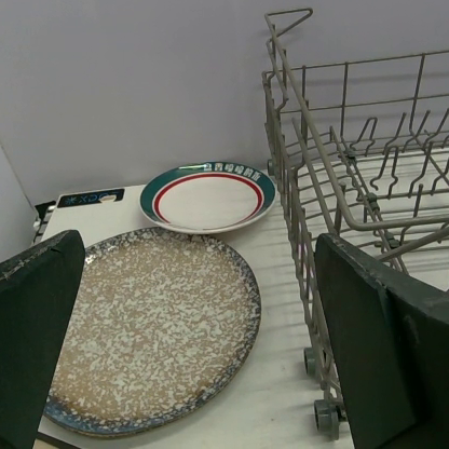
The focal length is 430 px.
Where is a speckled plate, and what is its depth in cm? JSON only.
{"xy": [166, 318], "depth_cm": 47.7}
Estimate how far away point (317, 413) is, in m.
0.353
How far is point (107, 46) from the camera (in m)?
0.576
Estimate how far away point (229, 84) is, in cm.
62.0
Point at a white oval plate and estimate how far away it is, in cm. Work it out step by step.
Location: (214, 195)
Opposite edges: (140, 198), (274, 198)
Span in pixels = 274 - 140 = 134 px
Real span: about 19.5 cm
Depth = focal length * real span / span in pixels = 430 * 19.5 / 134 = 62.6 cm
